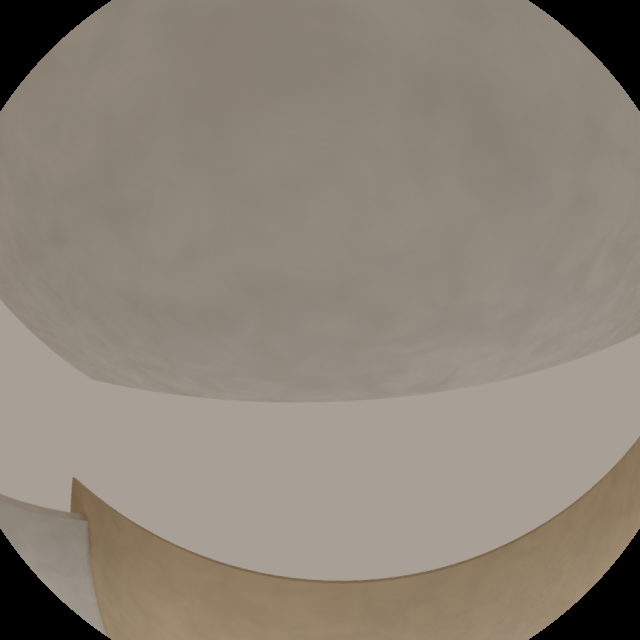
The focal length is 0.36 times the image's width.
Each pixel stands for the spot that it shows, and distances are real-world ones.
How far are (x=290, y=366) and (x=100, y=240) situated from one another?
3.365 ft

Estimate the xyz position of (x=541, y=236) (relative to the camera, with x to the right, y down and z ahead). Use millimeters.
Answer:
(722, -272, 465)

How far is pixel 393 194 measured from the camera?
1.491ft

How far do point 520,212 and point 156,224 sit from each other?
1029mm

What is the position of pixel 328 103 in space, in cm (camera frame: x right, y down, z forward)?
(1.6, -40.8, 29.7)

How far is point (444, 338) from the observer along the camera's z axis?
93.9cm

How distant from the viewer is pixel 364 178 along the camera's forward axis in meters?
0.429

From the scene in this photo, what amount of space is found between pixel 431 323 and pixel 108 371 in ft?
8.768

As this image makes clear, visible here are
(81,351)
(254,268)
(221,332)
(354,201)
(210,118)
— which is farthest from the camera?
(81,351)

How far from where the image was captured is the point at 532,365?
1307 mm

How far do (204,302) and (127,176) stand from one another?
20.10 inches

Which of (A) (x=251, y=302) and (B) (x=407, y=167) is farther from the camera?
(A) (x=251, y=302)

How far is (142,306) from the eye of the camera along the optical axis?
77.6 centimetres

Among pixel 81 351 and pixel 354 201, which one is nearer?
pixel 354 201

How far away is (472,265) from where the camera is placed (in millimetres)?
602

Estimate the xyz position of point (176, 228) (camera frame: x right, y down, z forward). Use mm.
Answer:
(-394, -251, 512)

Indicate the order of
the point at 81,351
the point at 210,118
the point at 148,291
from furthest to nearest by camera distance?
the point at 81,351 > the point at 148,291 > the point at 210,118

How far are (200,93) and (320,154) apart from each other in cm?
29.5

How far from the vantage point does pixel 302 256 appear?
2.000 feet

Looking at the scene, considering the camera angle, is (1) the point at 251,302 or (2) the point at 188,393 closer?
(1) the point at 251,302

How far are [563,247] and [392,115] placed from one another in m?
0.780

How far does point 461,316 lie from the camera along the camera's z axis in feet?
2.654

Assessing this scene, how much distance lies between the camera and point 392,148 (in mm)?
366
